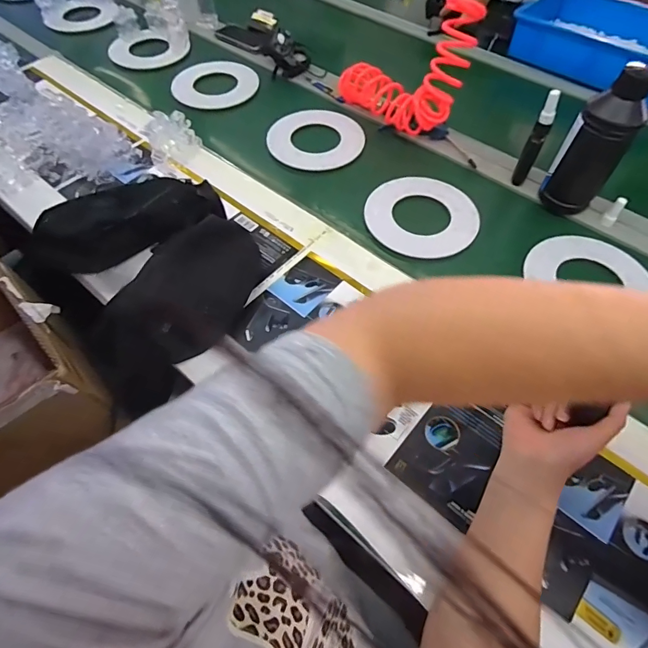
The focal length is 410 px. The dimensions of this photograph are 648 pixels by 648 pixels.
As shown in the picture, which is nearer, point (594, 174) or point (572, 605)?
point (572, 605)

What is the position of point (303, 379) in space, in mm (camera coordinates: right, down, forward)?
(-11, 31, 227)

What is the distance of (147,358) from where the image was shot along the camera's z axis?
21.53 inches

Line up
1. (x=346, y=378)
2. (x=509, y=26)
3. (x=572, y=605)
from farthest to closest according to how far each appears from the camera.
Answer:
(x=509, y=26), (x=572, y=605), (x=346, y=378)

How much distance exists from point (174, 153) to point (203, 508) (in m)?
0.753

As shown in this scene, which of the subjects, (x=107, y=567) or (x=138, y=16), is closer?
(x=107, y=567)

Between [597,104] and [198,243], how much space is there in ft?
2.026

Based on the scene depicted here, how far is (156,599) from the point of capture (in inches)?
6.68

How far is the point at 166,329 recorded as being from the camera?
0.557 m

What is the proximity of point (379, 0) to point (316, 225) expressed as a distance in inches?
54.67

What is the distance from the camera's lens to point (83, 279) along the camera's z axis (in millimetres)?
656

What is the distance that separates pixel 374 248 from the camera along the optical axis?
67.3cm

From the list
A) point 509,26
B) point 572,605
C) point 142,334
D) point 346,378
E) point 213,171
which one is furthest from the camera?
point 509,26

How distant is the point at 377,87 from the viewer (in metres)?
0.821

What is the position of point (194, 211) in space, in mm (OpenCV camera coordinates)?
(-212, -184, 671)

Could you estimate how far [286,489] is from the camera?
0.211 meters

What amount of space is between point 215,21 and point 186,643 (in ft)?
4.265

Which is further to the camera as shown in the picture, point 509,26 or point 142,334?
point 509,26

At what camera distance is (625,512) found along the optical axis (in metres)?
0.463

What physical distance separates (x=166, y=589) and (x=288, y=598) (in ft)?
0.452

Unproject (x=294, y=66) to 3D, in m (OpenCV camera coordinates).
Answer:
(-0.069, -0.588, 0.936)

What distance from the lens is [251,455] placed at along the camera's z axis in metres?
0.203

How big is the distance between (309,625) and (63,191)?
0.837m
